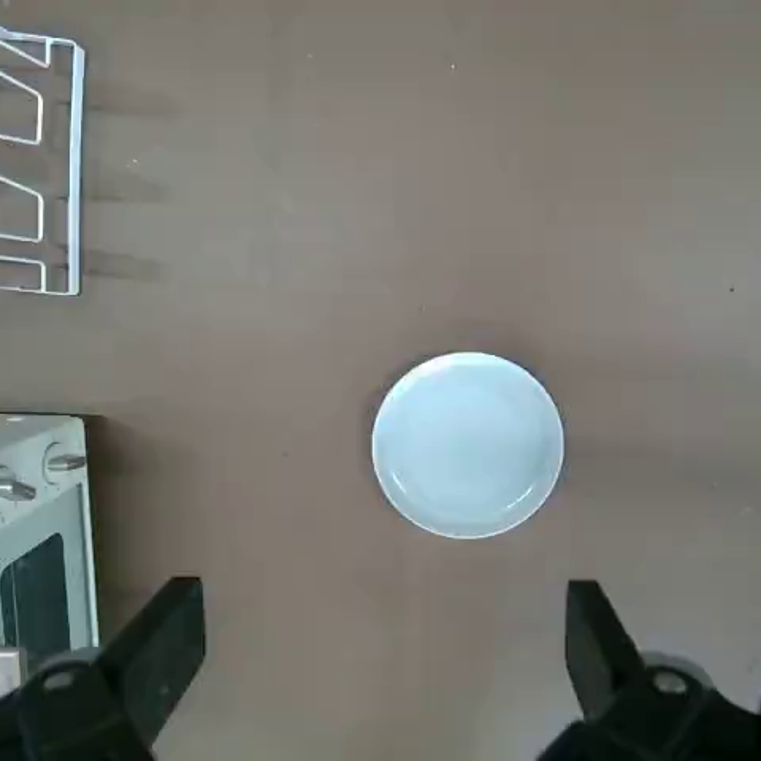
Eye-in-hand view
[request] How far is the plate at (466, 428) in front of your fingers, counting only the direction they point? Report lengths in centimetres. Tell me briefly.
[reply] Looks like 44.3cm.
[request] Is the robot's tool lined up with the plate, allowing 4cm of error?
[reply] No
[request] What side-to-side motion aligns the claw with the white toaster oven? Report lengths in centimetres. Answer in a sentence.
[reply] I'd say 31.6cm to the left.
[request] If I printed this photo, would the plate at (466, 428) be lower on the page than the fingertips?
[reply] No.
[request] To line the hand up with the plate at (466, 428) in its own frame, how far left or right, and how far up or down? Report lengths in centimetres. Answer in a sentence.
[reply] The gripper should go 4.5cm to the right and 4.4cm down.
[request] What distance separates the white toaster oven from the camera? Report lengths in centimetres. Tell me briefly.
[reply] Looks like 46.3cm.
